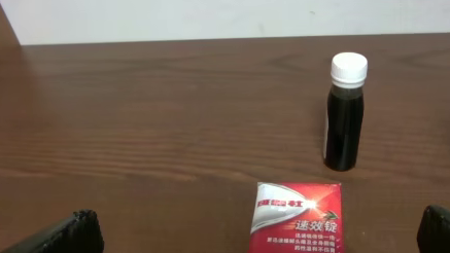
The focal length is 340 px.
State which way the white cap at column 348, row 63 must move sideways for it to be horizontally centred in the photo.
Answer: left
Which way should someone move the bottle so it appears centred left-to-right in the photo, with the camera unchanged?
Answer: left
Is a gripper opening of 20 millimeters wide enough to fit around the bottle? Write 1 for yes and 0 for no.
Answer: 0
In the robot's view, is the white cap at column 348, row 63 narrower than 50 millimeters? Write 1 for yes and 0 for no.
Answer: 1
